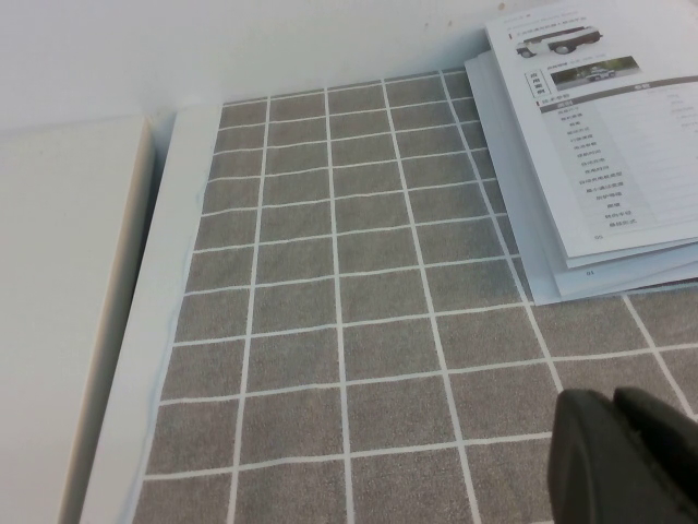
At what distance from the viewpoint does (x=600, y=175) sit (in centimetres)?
39.0

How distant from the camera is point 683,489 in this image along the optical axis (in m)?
0.083

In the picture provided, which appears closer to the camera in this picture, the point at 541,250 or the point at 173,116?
the point at 541,250

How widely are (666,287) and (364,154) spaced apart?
237mm

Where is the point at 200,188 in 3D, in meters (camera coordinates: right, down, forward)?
(-0.110, -0.063, 0.501)

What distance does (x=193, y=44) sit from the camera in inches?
21.75

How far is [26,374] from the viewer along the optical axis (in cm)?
38.3

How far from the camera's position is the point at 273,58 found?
56.6cm

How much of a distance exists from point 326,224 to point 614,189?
0.181m

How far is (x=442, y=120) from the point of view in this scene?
527 mm

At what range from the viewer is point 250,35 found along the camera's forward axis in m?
0.551

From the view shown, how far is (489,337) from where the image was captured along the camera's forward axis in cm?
35.3

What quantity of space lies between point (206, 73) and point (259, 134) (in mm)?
77

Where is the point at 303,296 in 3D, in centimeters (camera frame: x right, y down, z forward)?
(-2.5, 1.6, 39.7)

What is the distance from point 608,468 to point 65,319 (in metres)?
0.391

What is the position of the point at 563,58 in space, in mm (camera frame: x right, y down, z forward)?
(158, -154, 481)

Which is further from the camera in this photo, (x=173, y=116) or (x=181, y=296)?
(x=173, y=116)

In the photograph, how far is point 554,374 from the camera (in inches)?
12.97

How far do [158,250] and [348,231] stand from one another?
13.1cm

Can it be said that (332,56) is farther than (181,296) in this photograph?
Yes
